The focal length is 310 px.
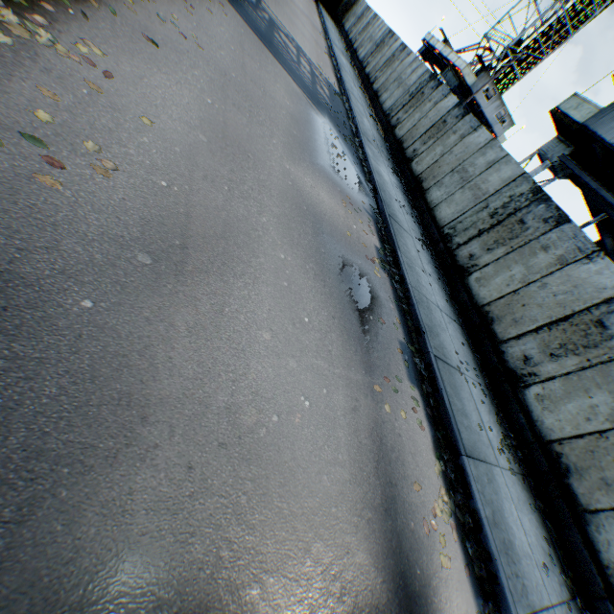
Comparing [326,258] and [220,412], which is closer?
[220,412]

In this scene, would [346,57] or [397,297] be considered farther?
[346,57]

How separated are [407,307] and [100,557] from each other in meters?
6.33

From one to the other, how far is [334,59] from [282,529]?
24.9m

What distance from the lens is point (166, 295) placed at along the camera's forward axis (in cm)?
276

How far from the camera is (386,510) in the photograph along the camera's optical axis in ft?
11.0

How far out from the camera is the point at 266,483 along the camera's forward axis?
2553mm

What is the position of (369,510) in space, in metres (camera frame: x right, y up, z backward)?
(0.66, -2.13, -3.20)

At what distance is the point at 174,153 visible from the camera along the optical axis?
381 centimetres

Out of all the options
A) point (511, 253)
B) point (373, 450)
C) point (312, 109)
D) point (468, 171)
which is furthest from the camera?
point (468, 171)

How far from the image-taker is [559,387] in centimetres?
671

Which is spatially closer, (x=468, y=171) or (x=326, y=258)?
(x=326, y=258)

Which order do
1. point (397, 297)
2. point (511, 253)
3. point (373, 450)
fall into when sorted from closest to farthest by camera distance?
1. point (373, 450)
2. point (397, 297)
3. point (511, 253)

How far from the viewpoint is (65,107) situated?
2.99 metres

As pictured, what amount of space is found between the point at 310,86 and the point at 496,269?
8978 millimetres

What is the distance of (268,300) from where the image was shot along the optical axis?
370cm

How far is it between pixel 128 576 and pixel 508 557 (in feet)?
16.6

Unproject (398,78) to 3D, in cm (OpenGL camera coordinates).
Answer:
(556, 1388, -1862)

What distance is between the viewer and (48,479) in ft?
5.52

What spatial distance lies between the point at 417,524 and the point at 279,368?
2510 millimetres

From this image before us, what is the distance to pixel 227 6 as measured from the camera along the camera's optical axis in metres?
8.70

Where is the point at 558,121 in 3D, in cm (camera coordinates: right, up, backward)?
(1112, 820, -1355)

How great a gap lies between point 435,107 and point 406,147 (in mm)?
2103
